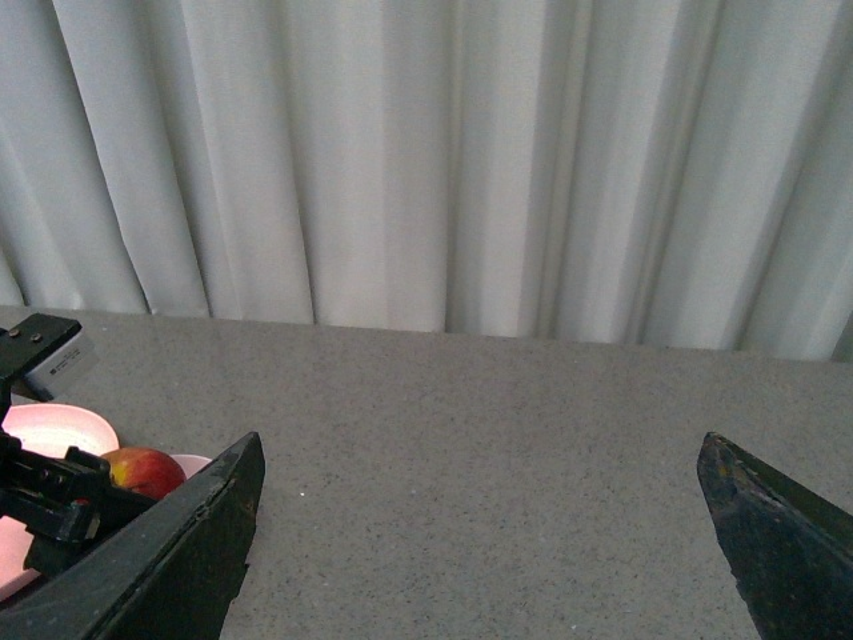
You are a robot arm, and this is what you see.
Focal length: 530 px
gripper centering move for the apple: left by 20 cm, then down by 20 cm
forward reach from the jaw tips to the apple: 18 cm
